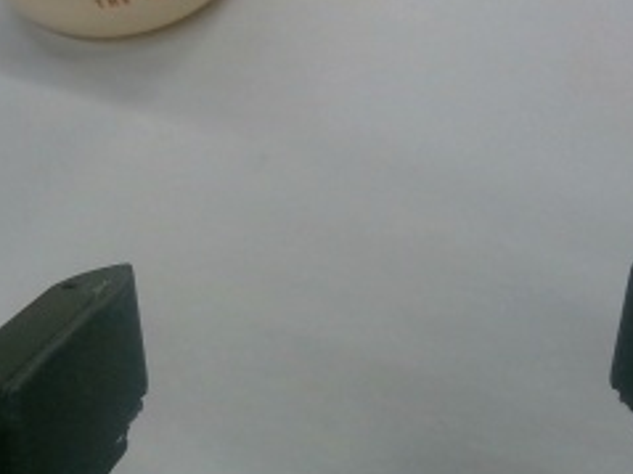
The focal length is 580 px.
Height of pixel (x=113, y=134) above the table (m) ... 0.000
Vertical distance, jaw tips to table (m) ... 0.048
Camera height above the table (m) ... 0.151
